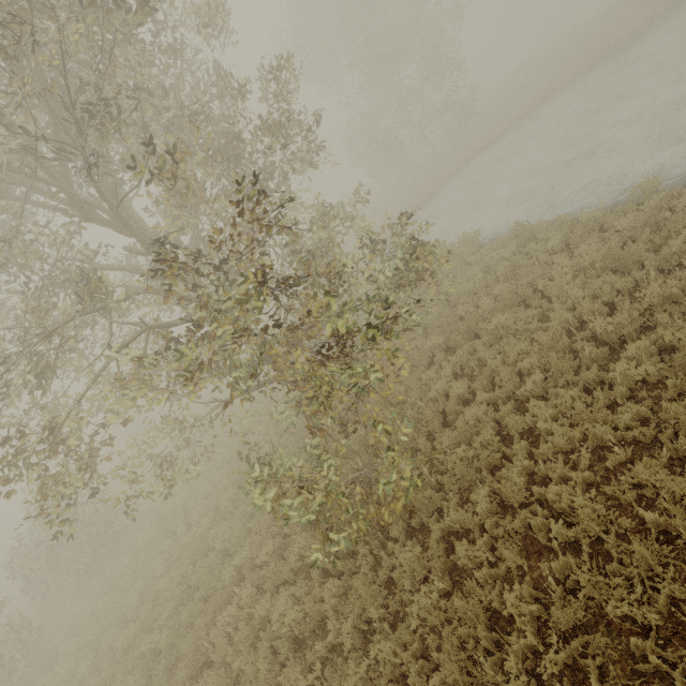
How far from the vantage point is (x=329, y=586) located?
700cm

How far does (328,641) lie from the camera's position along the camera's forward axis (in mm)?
6418

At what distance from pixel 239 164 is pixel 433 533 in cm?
940

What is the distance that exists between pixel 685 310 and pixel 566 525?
4848 mm

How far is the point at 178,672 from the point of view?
25.8 feet

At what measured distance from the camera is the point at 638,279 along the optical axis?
25.3 ft

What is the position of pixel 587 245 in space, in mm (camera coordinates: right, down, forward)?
(6555, -2596, 9180)

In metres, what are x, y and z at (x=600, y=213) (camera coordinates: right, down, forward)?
(7.26, -3.64, 9.66)

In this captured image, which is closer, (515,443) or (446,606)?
(446,606)

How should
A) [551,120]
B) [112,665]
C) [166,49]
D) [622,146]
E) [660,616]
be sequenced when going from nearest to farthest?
[660,616]
[166,49]
[112,665]
[622,146]
[551,120]

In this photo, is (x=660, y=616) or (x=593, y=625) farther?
(x=593, y=625)

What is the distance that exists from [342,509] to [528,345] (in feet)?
19.9

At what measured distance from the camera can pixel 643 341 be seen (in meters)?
6.54

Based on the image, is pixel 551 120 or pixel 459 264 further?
pixel 551 120

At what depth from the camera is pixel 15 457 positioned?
612cm

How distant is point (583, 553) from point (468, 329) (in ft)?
20.7

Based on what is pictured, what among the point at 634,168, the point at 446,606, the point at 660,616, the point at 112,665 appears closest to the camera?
the point at 660,616

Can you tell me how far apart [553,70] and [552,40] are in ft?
77.8

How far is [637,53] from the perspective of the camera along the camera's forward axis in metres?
18.8

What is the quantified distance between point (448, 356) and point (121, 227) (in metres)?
9.20

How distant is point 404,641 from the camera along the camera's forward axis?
5.34 meters

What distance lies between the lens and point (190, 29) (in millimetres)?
8000
